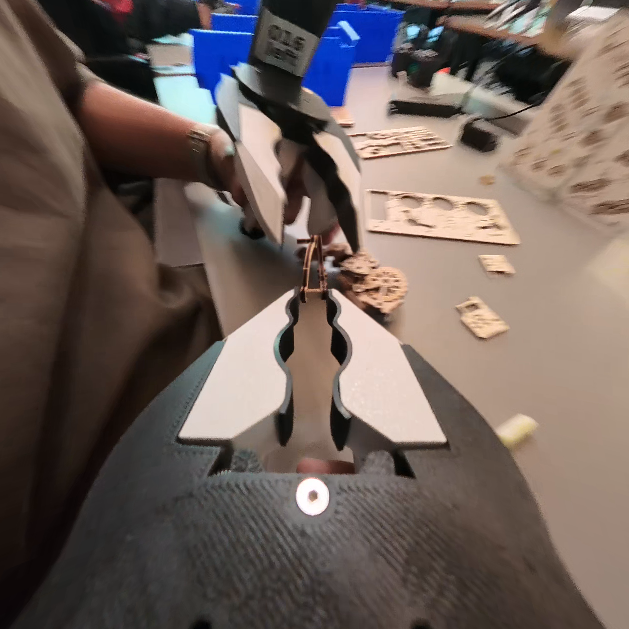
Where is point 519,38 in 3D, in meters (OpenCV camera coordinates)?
(1.084, -1.458, 1.395)

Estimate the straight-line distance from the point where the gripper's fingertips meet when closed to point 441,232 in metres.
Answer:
0.219

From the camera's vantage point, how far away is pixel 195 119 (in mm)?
477

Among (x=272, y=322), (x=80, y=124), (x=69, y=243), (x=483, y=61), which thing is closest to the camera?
(x=272, y=322)

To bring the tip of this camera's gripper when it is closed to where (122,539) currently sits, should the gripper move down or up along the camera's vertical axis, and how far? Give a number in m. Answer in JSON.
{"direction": "down", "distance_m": 0.052}

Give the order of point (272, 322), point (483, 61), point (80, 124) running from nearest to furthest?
point (272, 322), point (80, 124), point (483, 61)

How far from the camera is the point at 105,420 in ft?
0.475

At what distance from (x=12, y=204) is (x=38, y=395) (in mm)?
92

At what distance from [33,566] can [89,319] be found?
0.390 ft

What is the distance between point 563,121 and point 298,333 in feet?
1.395

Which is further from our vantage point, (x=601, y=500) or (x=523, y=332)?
(x=523, y=332)

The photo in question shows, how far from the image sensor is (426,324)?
0.733 ft

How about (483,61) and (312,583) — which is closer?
(312,583)

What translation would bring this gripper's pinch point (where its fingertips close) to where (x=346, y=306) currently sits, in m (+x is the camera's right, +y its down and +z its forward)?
(0.014, 0.011, -0.037)

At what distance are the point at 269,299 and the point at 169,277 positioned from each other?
0.304 ft

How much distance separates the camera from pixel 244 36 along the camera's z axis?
43.6 cm

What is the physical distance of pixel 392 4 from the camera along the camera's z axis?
2.173m

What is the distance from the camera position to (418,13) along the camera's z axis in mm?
1945

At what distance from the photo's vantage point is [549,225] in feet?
1.044

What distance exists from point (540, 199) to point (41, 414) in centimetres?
52.1

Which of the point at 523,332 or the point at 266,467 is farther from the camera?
the point at 523,332

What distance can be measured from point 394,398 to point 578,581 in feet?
0.535

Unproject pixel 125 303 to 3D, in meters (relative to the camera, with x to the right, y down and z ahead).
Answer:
(-0.131, -0.008, 0.183)

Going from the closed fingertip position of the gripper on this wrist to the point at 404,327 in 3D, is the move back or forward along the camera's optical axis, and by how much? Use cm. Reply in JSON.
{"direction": "forward", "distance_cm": 6.8}

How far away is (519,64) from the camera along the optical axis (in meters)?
1.600

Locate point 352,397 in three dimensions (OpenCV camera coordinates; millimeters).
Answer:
(11, 23, 74)

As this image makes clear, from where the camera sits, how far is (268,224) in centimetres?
13.8
